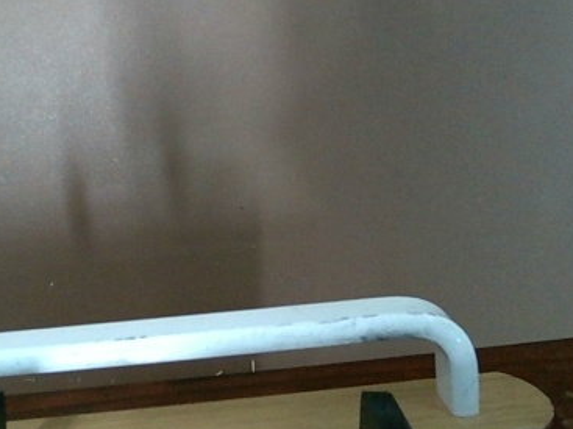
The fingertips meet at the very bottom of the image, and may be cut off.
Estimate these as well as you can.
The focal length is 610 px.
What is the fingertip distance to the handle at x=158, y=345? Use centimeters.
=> about 2.3 centimeters
